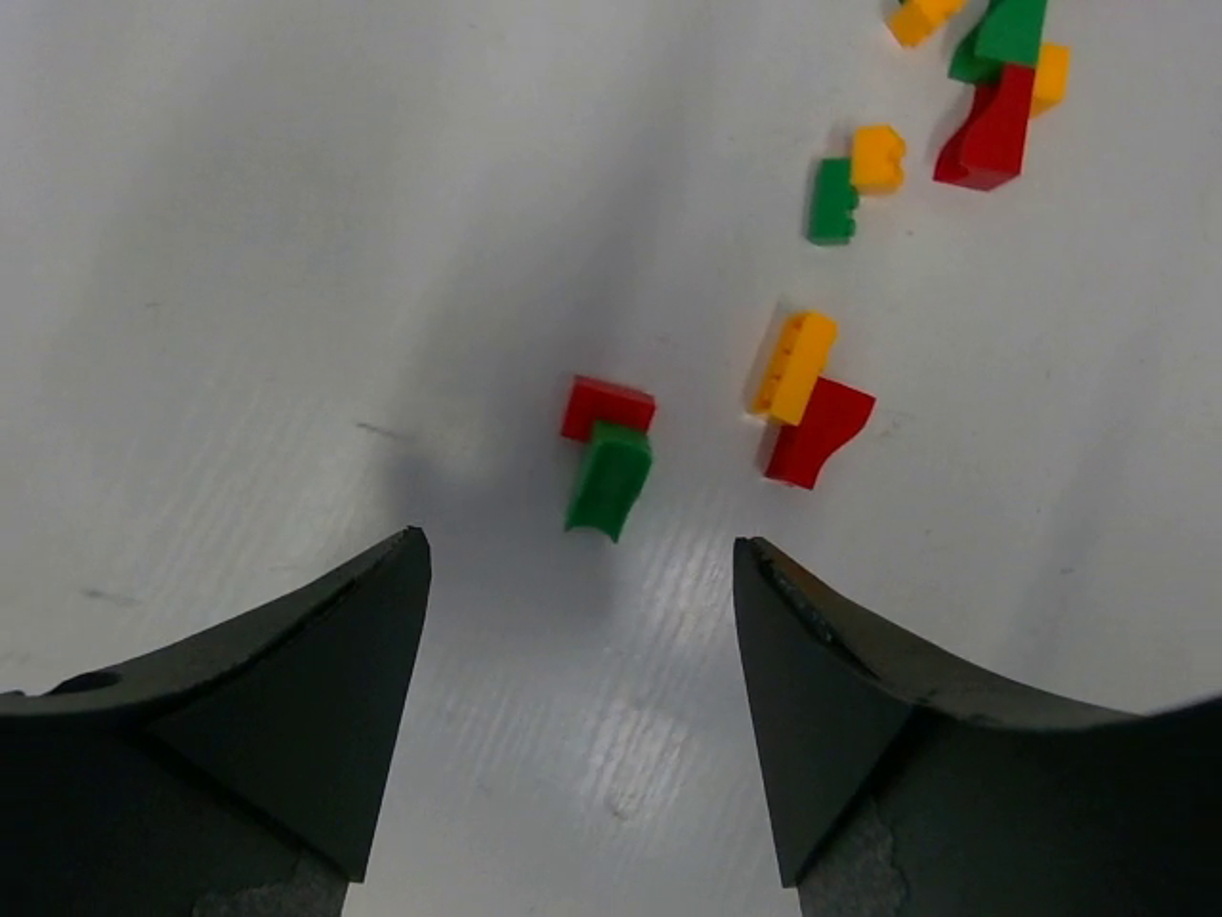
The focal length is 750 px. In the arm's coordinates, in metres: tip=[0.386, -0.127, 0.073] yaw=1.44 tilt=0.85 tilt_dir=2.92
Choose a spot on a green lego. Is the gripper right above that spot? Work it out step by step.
Green lego: pixel (617, 463)
Spot straight below the gripper: (565, 519)
Gap right in the picture ≈ 0.013 m
Gap up in the picture ≈ 0.016 m
Picture right, in the arm's axes = (cos(yaw), sin(yaw)) = (cos(1.44), sin(1.44)) = (0.130, 0.991)
Picture up, in the arm's axes = (-sin(yaw), cos(yaw)) = (-0.991, 0.130)
Move = gap right × picture right + gap up × picture up = 0.013 × (0.130, 0.991) + 0.016 × (-0.991, 0.130) = (-0.014, 0.015) m
Goal = tip + move = (0.386, -0.127) + (-0.014, 0.015) = (0.372, -0.112) m
Length of the move = √((-0.014)² + 0.015²) = 0.021 m
Lined up (within 0.02 m)? 0.021 ≥ 0.02, so no
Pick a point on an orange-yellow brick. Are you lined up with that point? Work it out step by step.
Orange-yellow brick: pixel (1054, 56)
Spot straight below the gripper: (565, 519)
Gap right in the picture ≈ 0.142 m
Gap up in the picture ≈ 0.137 m
Picture right, in the arm's axes = (cos(yaw), sin(yaw)) = (cos(1.44), sin(1.44)) = (0.130, 0.991)
Picture up, in the arm's axes = (-sin(yaw), cos(yaw)) = (-0.991, 0.130)
Move = gap right × picture right + gap up × picture up = 0.142 × (0.130, 0.991) + 0.137 × (-0.991, 0.130) = (-0.117, 0.159) m
Goal = tip + move = (0.386, -0.127) + (-0.117, 0.159) = (0.269, 0.032) m
Length of the move = √((-0.117)² + 0.159²) = 0.197 m
Lined up (within 0.02 m)? 0.197 ≥ 0.02, so no
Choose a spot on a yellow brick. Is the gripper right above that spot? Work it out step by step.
Yellow brick: pixel (808, 335)
Spot straight below the gripper: (565, 519)
Gap right in the picture ≈ 0.068 m
Gap up in the picture ≈ 0.052 m
Picture right, in the arm's axes = (cos(yaw), sin(yaw)) = (cos(1.44), sin(1.44)) = (0.130, 0.991)
Picture up, in the arm's axes = (-sin(yaw), cos(yaw)) = (-0.991, 0.130)
Move = gap right × picture right + gap up × picture up = 0.068 × (0.130, 0.991) + 0.052 × (-0.991, 0.130) = (-0.043, 0.074) m
Goal = tip + move = (0.386, -0.127) + (-0.043, 0.074) = (0.343, -0.053) m
Length of the move = √((-0.043)² + 0.074²) = 0.086 m
Lined up (within 0.02 m)? 0.086 ≥ 0.02, so no
